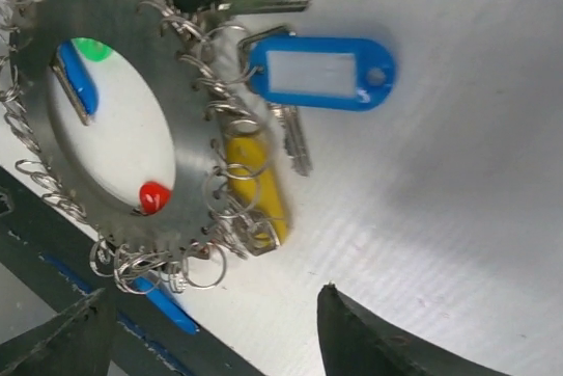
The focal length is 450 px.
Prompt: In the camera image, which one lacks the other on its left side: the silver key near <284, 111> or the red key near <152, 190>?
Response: The red key

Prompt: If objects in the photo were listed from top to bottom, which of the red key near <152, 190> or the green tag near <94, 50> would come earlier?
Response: The green tag

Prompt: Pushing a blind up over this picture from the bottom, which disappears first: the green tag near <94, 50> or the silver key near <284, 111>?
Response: The silver key

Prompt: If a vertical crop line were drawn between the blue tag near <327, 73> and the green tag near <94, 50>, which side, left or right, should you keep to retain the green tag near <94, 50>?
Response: Left

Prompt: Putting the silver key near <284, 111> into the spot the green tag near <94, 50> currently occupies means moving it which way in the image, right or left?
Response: Left

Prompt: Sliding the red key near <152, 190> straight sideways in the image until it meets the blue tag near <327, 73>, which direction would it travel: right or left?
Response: Right

